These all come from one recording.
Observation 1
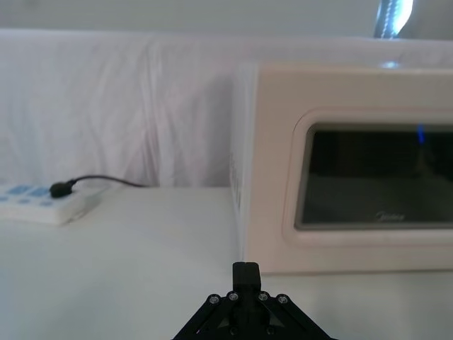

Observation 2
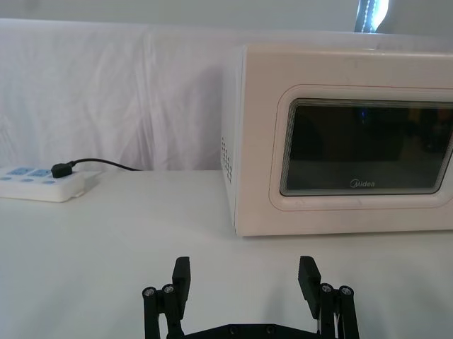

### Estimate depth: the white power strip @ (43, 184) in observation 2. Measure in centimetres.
47 centimeters.

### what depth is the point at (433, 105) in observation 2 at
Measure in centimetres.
34 centimeters.

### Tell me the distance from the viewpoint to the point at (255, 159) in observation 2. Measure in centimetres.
33 centimeters.

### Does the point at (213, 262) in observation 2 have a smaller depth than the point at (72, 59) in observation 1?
Yes.

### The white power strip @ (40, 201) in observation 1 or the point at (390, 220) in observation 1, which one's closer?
The point at (390, 220) in observation 1.

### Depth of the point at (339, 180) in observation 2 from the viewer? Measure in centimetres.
36 centimeters.

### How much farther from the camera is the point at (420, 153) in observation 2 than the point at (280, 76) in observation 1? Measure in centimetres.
11 centimeters.

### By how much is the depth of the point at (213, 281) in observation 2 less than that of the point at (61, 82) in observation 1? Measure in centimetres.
25 centimeters.

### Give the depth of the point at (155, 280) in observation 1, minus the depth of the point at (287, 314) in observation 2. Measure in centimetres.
6 centimeters.

